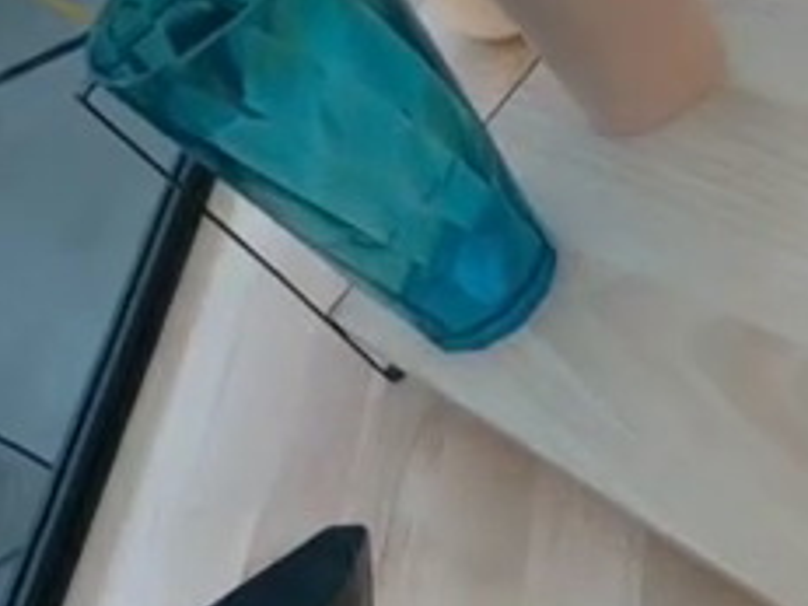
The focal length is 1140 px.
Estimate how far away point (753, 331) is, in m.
0.35
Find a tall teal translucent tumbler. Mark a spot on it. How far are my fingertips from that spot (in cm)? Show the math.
Where the fingertips would meet: pixel (614, 584), depth ≈ 11.0 cm
Tall teal translucent tumbler: pixel (264, 47), depth ≈ 29.8 cm
Forward = object depth − fingertip depth = 29.8 − 11.0 = 18.8 cm
Right of the fingertips ≈ -7.5 cm
Down from the fingertips ≈ -10.8 cm
Straight-line distance = √(forward² + right² + down²) = √(18.8² + (-7.5)² + (-10.8)²) = 22.9 cm
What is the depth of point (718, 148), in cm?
40.2
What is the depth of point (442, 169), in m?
0.36
